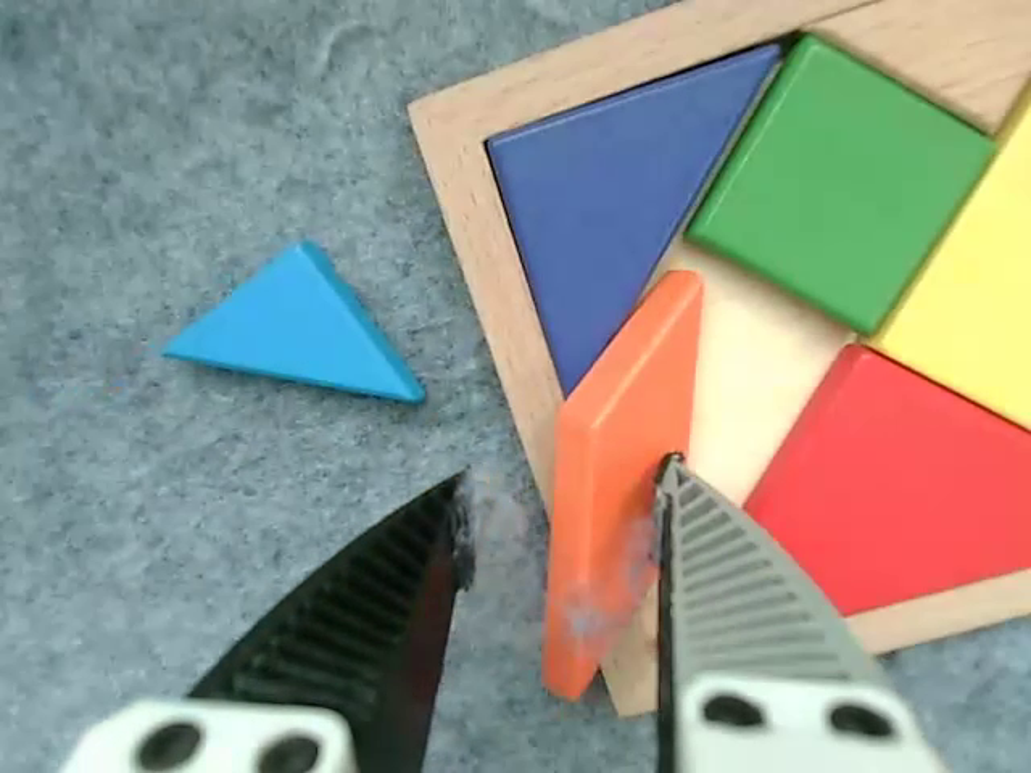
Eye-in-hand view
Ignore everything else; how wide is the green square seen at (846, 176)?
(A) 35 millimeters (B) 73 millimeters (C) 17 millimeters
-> A
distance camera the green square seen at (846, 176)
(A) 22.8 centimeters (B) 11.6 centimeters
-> B
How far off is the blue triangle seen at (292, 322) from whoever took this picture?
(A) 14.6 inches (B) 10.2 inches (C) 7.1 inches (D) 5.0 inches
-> D
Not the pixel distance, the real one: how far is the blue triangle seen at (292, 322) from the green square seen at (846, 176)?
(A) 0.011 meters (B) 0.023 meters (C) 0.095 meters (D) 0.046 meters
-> C
